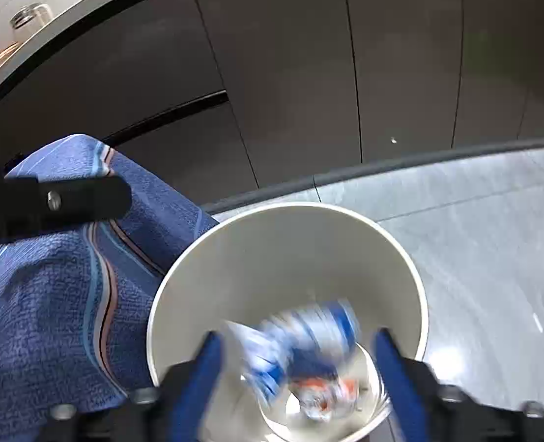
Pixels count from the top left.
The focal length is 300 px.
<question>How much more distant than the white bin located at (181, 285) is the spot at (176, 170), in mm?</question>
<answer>632</answer>
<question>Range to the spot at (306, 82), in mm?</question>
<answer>725</answer>
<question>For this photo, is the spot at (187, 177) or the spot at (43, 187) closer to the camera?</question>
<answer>spot at (43, 187)</answer>
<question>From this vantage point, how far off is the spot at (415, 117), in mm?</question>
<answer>812</answer>
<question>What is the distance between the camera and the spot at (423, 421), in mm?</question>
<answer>57</answer>
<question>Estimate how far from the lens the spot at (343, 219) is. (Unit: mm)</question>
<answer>231</answer>
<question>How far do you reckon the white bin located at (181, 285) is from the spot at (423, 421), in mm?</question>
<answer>213</answer>
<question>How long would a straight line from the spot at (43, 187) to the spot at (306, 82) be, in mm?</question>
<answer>747</answer>
